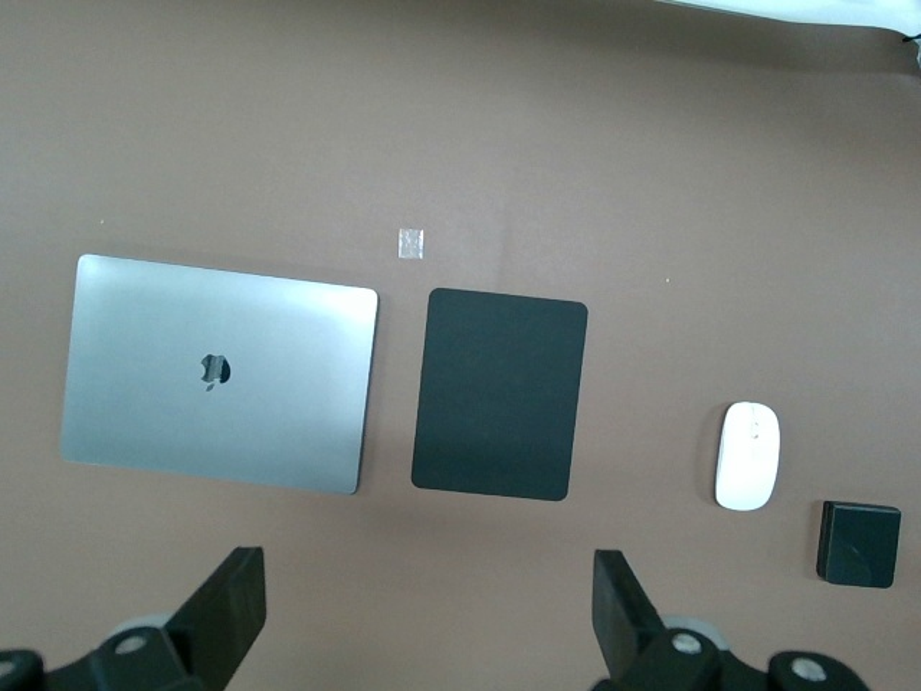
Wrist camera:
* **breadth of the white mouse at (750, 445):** 5.9 cm.
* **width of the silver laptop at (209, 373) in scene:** 20.8 cm.
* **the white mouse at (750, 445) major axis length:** 11.2 cm.
